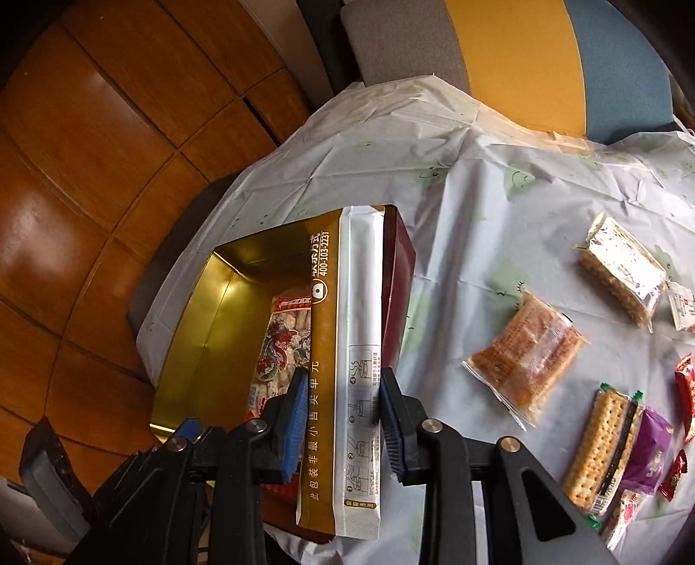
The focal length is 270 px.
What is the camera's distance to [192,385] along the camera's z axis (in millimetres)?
316

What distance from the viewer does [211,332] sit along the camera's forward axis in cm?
34.9

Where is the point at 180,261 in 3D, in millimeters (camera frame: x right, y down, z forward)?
(-374, -98, 536)

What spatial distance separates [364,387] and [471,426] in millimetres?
114

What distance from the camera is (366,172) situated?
1.192ft

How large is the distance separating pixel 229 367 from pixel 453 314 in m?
0.26

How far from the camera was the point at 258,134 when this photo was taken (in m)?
0.97

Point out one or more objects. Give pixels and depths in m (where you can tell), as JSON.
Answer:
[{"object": "cracker pack", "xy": [599, 447]}, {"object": "purple packet", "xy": [647, 452]}, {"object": "toast-like packet", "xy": [525, 356], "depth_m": 0.151}, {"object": "white tablecloth", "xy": [500, 196], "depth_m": 0.234}, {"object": "nut bar", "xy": [621, 270]}]

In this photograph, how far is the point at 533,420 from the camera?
14.1 cm

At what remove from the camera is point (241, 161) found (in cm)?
95.9

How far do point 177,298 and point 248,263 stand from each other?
212 mm

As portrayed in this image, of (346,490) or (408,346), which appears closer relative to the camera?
(346,490)

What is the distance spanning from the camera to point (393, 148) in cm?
37.0

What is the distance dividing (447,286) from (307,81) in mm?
1414

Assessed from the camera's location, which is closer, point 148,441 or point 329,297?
point 329,297

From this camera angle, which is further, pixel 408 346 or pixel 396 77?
pixel 396 77

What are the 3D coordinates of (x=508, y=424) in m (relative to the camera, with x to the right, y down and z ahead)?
(0.120, 0.088, 0.151)

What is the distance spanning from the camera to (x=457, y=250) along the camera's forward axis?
0.23 m
